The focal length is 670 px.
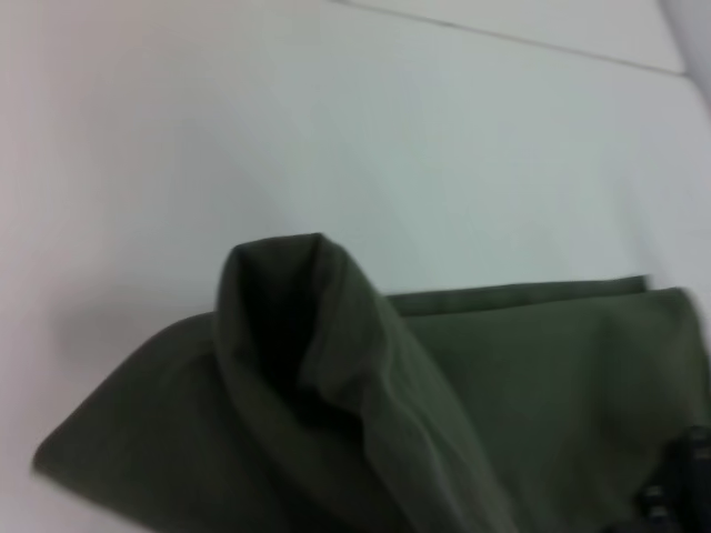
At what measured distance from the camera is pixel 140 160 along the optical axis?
312 millimetres

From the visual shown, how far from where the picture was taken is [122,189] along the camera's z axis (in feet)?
0.987

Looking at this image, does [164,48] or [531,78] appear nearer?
[164,48]

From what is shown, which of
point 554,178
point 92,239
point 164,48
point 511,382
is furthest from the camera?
point 554,178

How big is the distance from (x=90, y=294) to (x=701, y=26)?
2.620 ft

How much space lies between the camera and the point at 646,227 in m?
0.621

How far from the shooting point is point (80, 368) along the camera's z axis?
26.2 cm

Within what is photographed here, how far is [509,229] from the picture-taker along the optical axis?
1.580ft

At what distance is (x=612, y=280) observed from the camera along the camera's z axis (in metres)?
0.538

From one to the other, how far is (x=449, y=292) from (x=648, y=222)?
0.308 m

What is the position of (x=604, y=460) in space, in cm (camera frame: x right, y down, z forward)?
(16.5, 12.2, 43.8)

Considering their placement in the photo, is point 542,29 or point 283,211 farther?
point 542,29

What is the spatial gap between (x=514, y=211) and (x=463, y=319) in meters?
0.118

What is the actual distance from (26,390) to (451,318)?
0.244 m

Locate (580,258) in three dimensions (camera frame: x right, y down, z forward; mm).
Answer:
(181, -10, 528)

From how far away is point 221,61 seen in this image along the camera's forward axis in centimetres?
36.7

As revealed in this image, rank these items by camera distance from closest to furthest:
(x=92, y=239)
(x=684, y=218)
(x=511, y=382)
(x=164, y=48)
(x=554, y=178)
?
(x=92, y=239)
(x=164, y=48)
(x=511, y=382)
(x=554, y=178)
(x=684, y=218)

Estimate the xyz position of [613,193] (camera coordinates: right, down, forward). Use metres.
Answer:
(0.236, -0.068, 0.605)

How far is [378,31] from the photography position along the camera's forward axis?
466 millimetres

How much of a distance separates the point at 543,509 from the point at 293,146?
254 millimetres

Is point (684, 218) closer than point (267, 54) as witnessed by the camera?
No

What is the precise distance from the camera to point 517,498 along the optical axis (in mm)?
387

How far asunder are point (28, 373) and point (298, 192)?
6.59 inches
